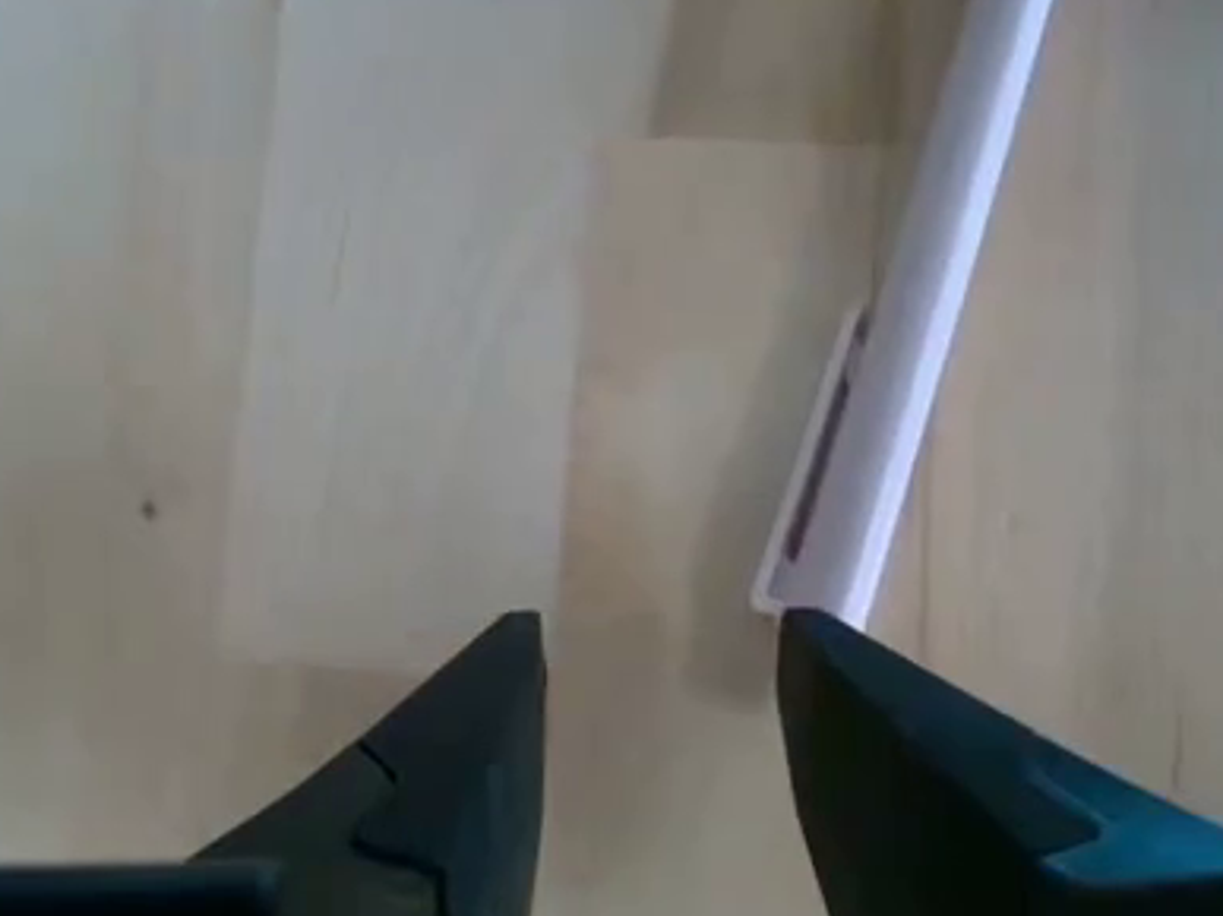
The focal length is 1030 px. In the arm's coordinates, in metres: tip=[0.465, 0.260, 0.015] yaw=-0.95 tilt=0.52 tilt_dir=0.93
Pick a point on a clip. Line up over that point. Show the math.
Clip: pixel (842, 506)
Spot straight below the gripper: (687, 650)
Offset right in the image: about 0.019 m
Offset up in the image: about 0.016 m
Image right, in the arm's axes = (cos(yaw), sin(yaw)) = (cos(-0.95), sin(-0.95)) = (0.582, -0.813)
Image up, in the arm's axes = (-sin(yaw), cos(yaw)) = (0.813, 0.582)
Move = offset right * image right + offset up * image up = 0.019 * (0.582, -0.813) + 0.016 * (0.813, 0.582) = (0.024, -0.006) m
Target = tip + move = (0.465, 0.260) + (0.024, -0.006) = (0.489, 0.254) m
Distance to move = sqrt(0.024^2 + (-0.006)^2) = 0.025 m
Lined up before moving (within 0.02 m)? 0.025 >= 0.02, so no
